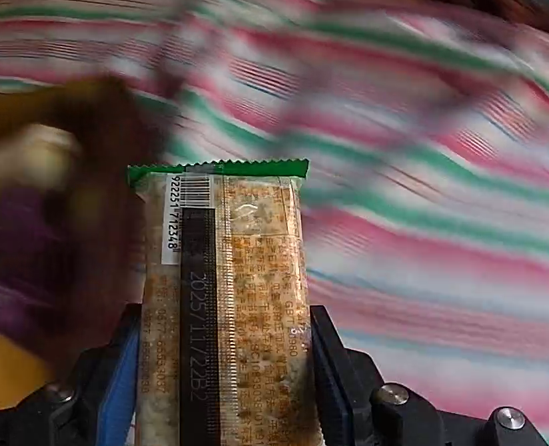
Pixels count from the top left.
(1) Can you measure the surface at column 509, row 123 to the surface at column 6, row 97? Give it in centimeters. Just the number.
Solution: 41.1
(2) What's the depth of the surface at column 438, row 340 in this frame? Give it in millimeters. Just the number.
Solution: 217
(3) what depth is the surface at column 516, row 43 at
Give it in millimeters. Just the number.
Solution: 321
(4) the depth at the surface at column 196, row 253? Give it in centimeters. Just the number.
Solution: 10.9
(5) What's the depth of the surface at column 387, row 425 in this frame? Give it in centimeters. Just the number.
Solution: 7.7
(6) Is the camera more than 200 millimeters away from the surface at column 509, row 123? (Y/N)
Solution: Y
